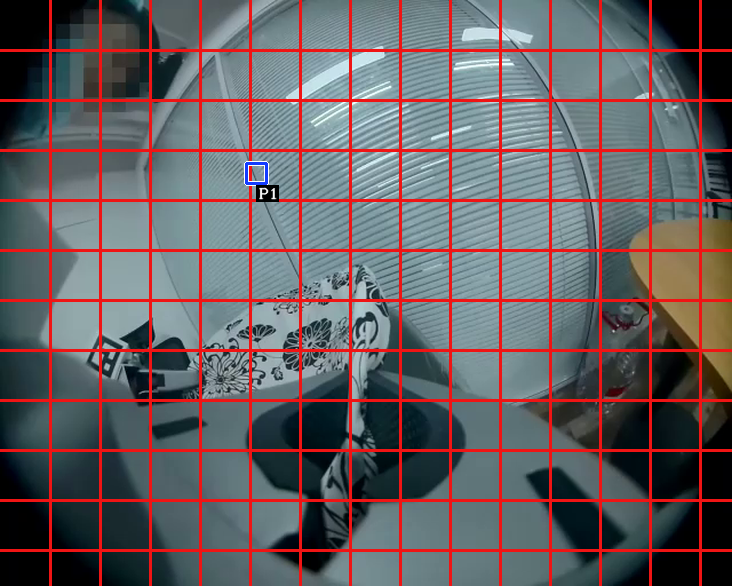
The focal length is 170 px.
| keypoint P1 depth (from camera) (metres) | 0.274 |
